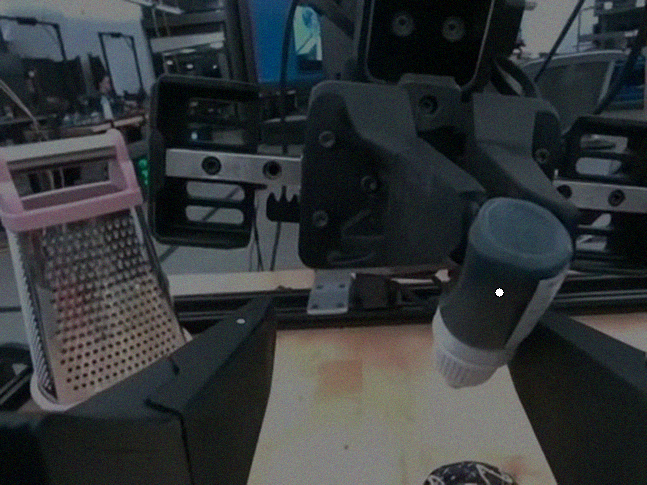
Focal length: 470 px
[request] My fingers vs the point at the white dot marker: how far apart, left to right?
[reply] 1.7 cm to the right.
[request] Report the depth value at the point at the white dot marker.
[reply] 7.9 cm.
